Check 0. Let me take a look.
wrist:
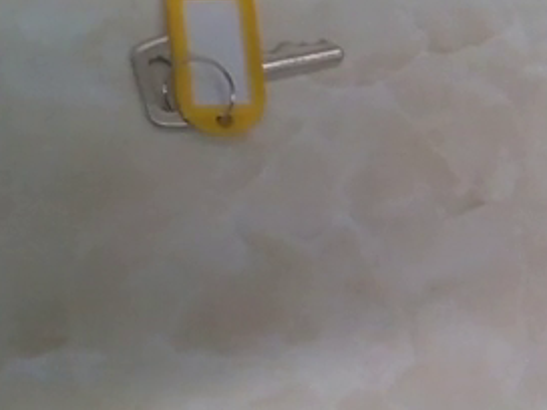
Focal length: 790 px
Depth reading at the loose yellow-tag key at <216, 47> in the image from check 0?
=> 20.5 cm
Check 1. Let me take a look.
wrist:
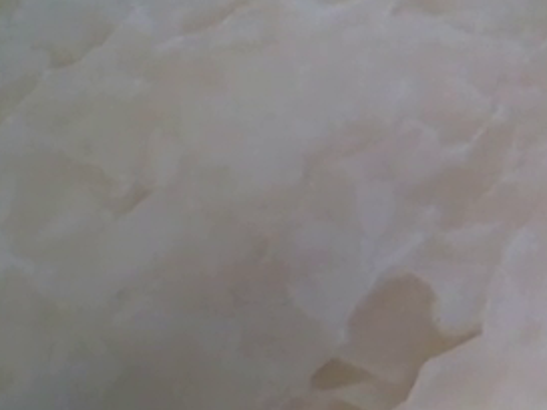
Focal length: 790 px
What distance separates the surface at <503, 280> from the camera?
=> 20.8 cm
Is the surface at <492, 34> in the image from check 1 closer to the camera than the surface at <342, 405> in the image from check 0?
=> no
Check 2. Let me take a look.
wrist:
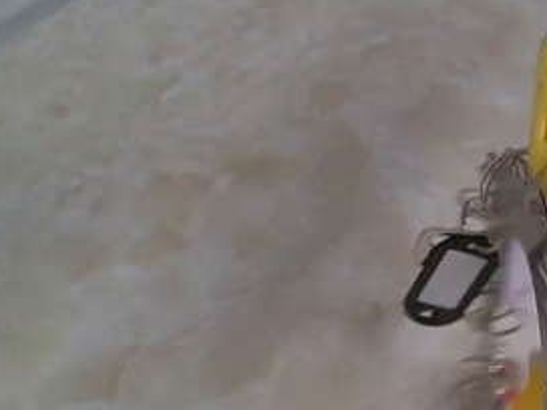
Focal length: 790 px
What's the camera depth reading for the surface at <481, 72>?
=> 55.1 cm
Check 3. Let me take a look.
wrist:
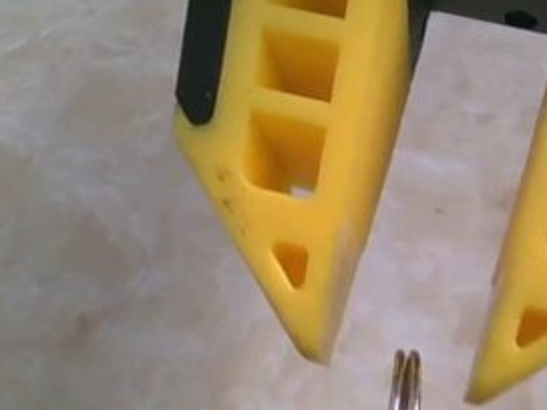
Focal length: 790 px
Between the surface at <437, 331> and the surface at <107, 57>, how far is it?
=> 28.4 cm
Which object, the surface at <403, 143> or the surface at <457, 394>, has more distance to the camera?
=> the surface at <403, 143>
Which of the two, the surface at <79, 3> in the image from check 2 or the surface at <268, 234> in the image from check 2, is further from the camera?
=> the surface at <79, 3> in the image from check 2
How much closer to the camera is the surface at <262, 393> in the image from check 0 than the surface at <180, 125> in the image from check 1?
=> 3.2 cm
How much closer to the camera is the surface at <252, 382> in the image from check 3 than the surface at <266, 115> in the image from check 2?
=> 20.1 cm
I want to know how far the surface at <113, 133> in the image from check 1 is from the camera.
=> 22.0 cm
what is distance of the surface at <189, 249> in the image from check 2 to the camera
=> 46.0 cm
